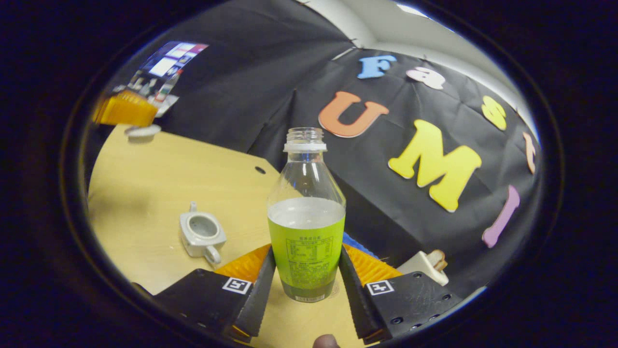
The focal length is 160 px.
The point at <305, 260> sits 0.094 m from the camera.
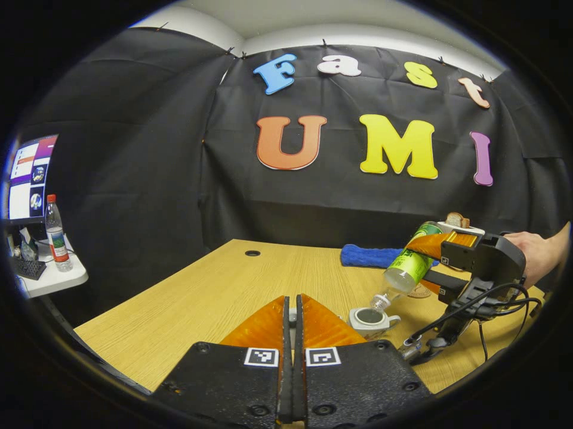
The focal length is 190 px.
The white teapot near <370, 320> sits 0.207 m from the camera.
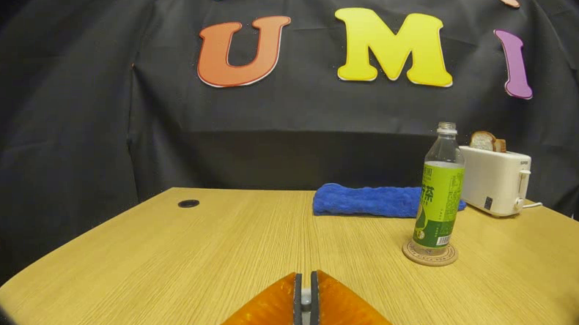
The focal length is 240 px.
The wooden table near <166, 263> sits 0.264 m from the camera.
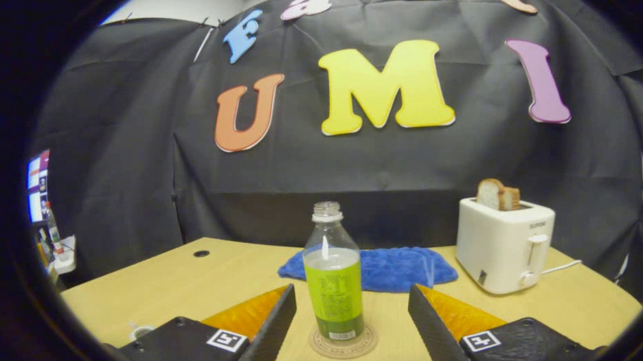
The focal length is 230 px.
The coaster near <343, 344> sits 0.202 m from the camera.
